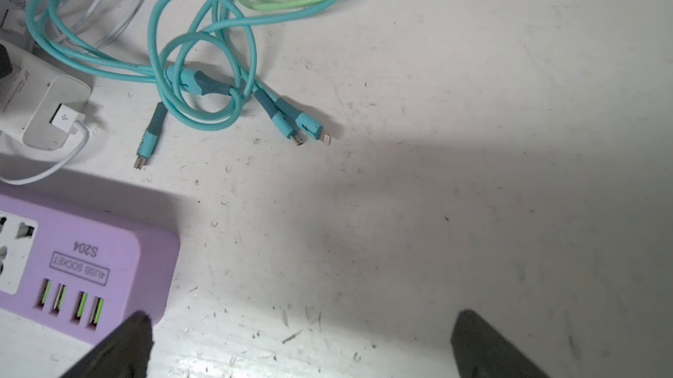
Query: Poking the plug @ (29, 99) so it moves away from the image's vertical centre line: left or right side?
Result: Right.
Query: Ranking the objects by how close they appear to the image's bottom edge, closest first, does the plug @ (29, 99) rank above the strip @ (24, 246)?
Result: No.
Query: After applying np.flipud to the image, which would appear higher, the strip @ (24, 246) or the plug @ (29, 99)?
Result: The strip.
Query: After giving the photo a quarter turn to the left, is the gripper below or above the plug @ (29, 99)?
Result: Above.
